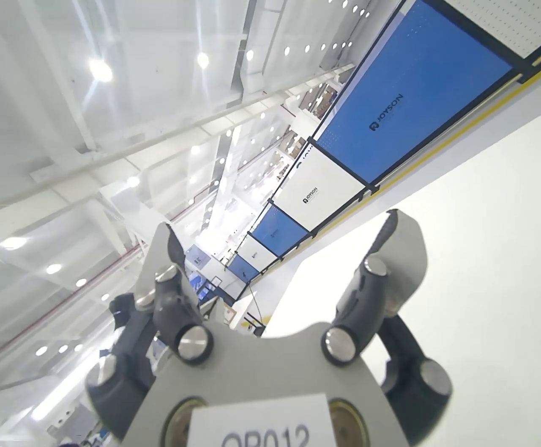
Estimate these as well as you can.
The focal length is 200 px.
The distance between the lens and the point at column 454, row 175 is 373 mm.
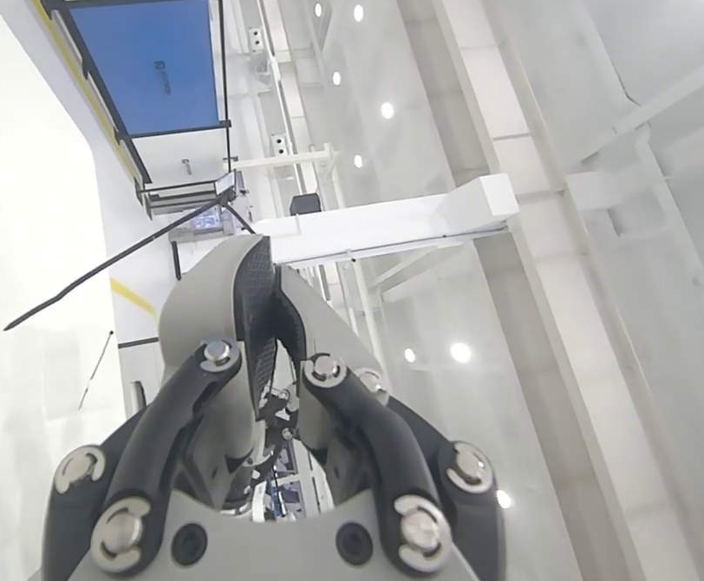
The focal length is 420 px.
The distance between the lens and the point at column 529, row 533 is 4101 mm.
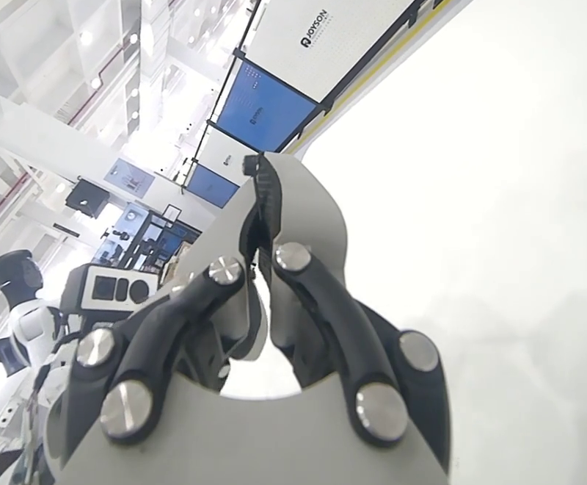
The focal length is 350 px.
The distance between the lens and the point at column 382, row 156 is 387 mm.
